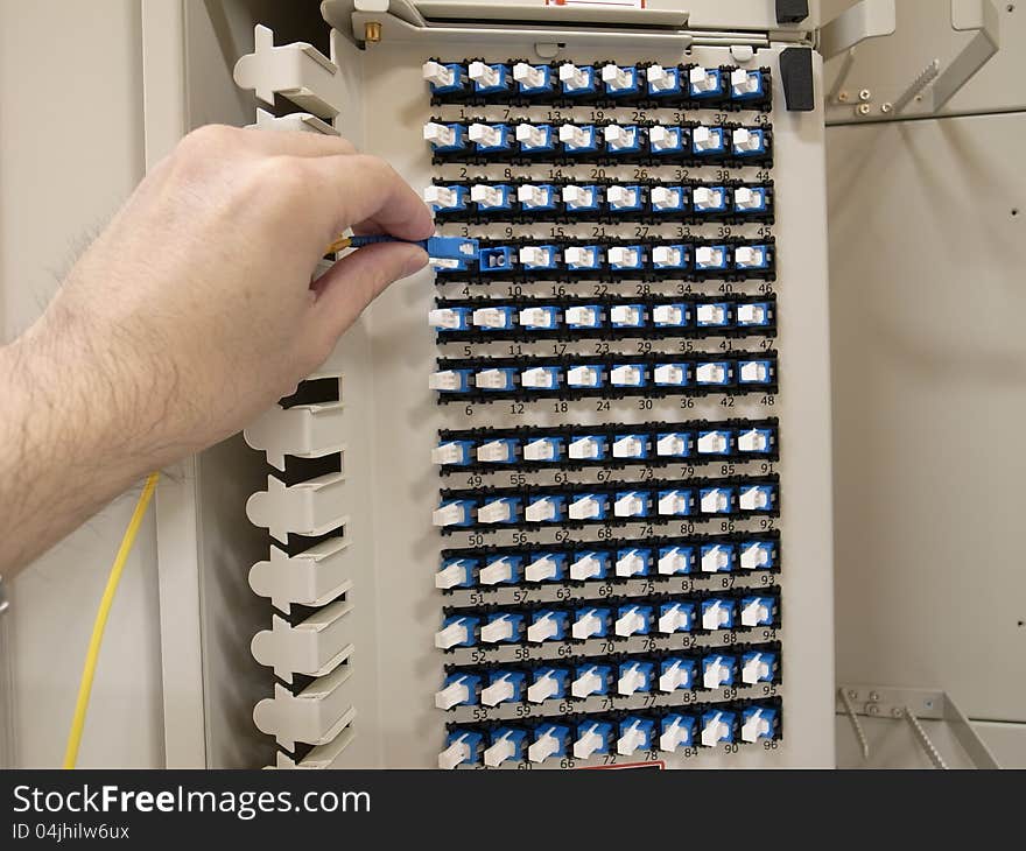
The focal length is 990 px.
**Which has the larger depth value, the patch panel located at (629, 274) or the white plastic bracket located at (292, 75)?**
The patch panel.

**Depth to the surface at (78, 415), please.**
About 30.0 centimetres.

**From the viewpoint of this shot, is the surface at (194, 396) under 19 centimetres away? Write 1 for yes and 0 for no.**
0

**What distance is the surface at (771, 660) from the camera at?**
About 41.9 centimetres.

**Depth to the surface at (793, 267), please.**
About 41.7 centimetres.

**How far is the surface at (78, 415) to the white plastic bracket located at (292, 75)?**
About 14.1 centimetres.

